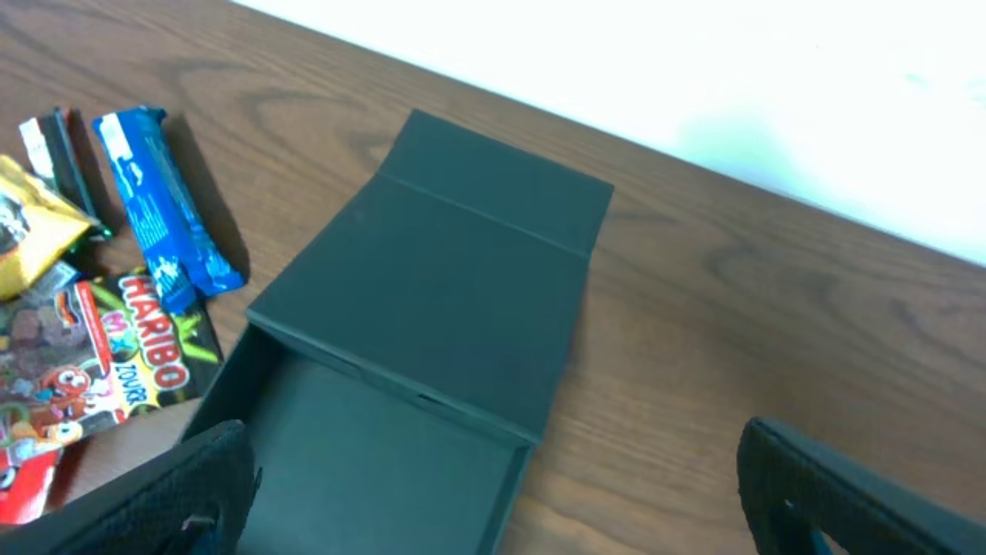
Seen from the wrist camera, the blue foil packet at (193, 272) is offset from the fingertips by 23 centimeters to the left.
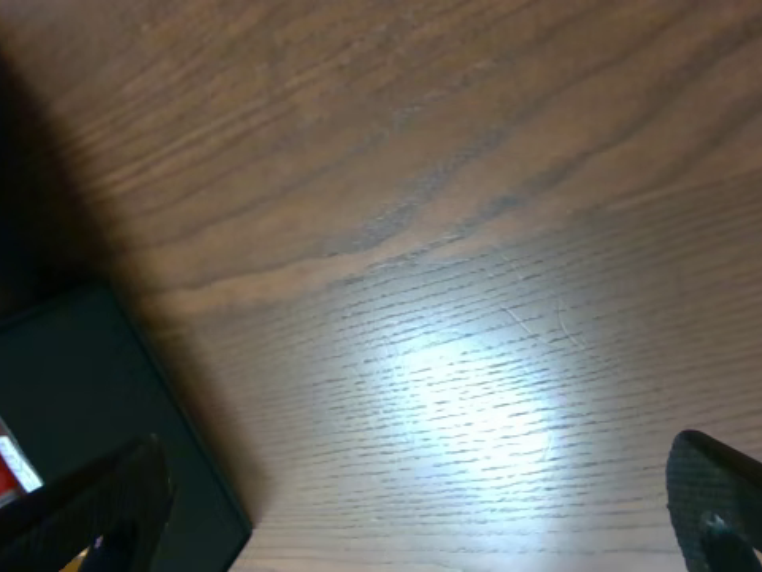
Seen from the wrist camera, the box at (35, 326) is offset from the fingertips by 18 centimeters to the left.
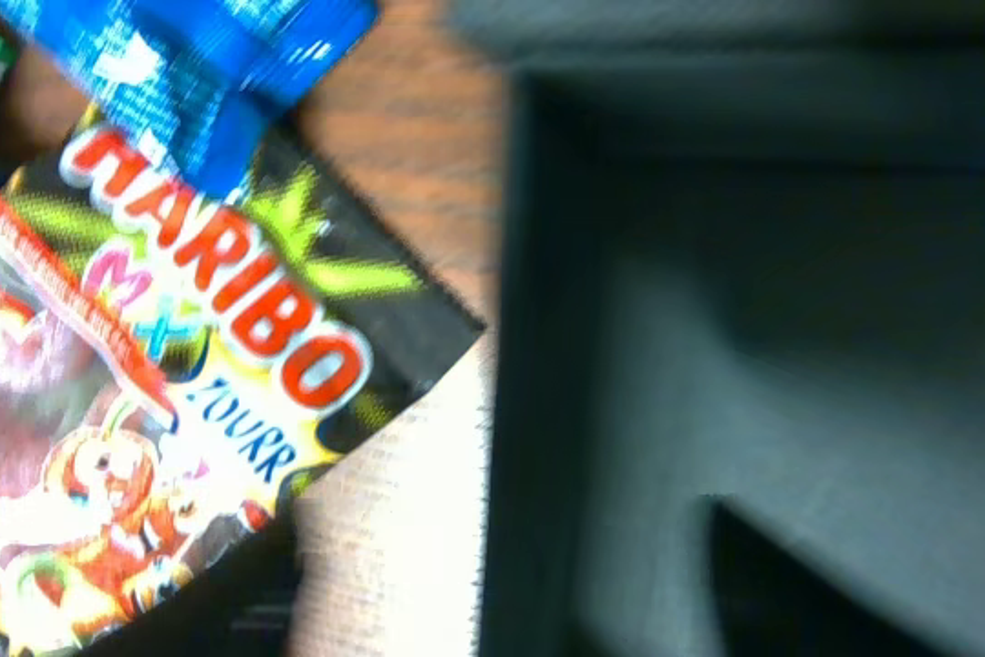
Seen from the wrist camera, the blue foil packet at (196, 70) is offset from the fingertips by 6 centimeters to the left.
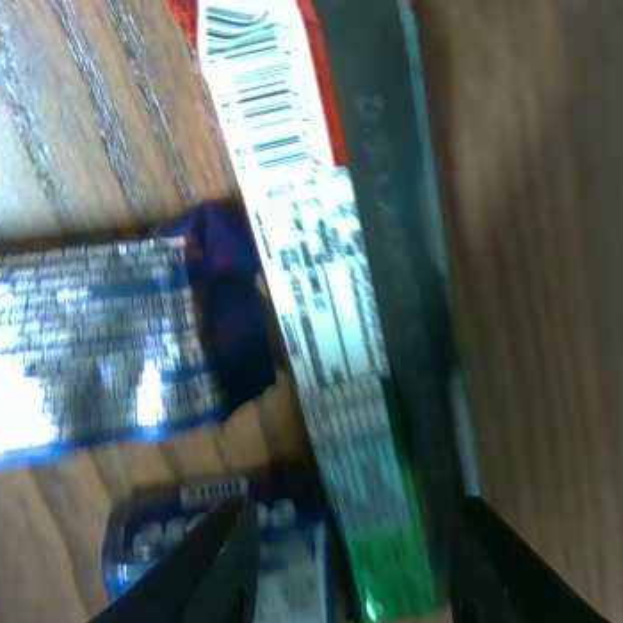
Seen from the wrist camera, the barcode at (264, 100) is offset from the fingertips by 1 centimeter to the left.
